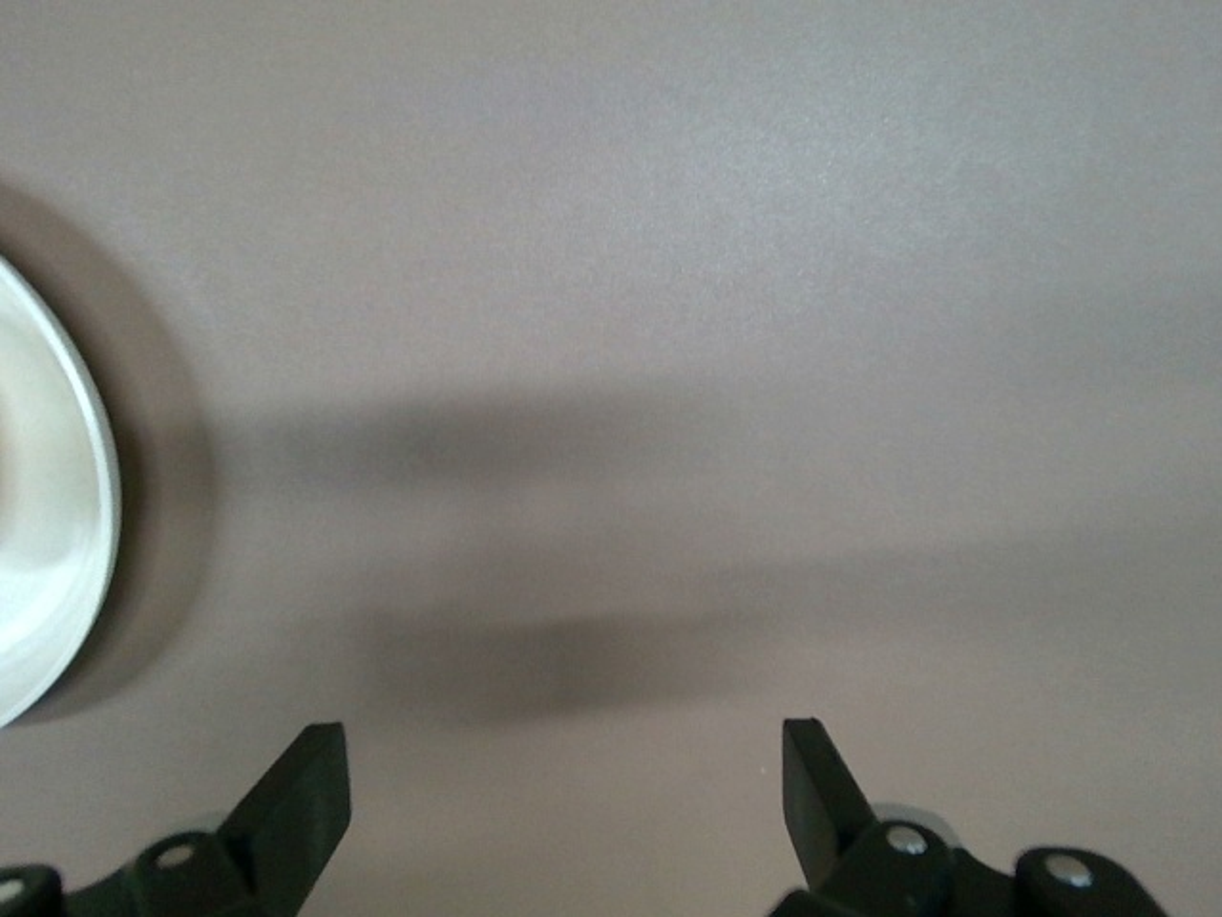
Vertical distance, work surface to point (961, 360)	0.0 inches
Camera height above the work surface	9.4 inches
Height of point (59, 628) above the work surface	0.6 inches
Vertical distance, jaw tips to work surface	3.5 inches
